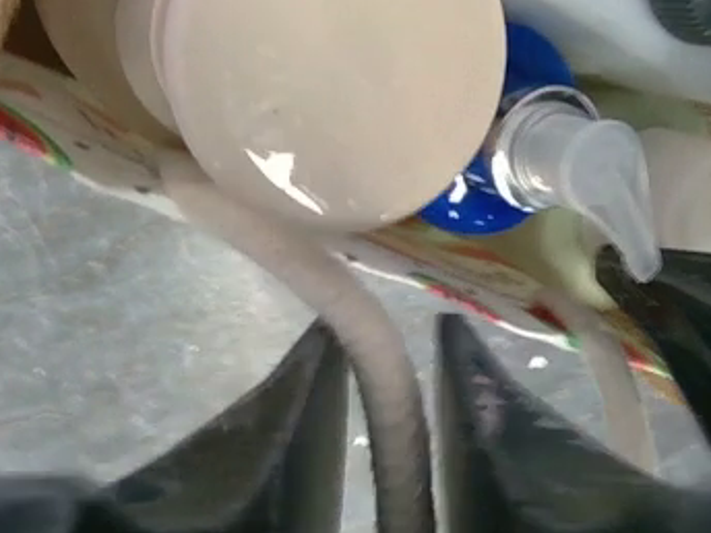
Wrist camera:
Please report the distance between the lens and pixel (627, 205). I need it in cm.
around 16.2 cm
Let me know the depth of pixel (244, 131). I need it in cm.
around 10.1 cm
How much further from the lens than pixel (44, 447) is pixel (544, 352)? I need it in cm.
around 7.9 cm
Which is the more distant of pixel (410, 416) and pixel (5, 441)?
pixel (5, 441)
